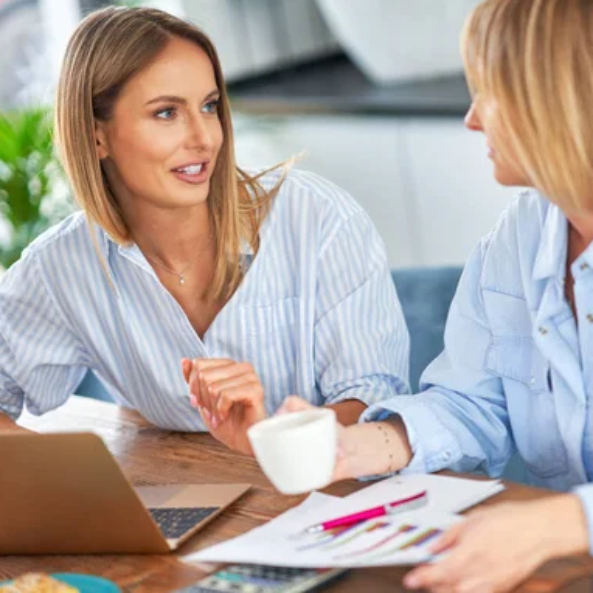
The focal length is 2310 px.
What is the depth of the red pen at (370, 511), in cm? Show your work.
Opposite edges: (309, 530), (426, 495)
True span across the line of sight ≈ 12.9 cm
Span in pixels = √((426 - 309)² + (530 - 495)²) = 122 px
Depth = focal length × true span / span in pixels = 2310 × 12.9 / 122 = 244.3 cm
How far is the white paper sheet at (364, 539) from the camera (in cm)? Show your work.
Opposite edges: (184, 559), (503, 485)
True span across the line of sight ≈ 34.4 cm
Span in pixels = √((503 - 184)² + (559 - 485)²) = 327 px
Depth = focal length × true span / span in pixels = 2310 × 34.4 / 327 = 243.0 cm
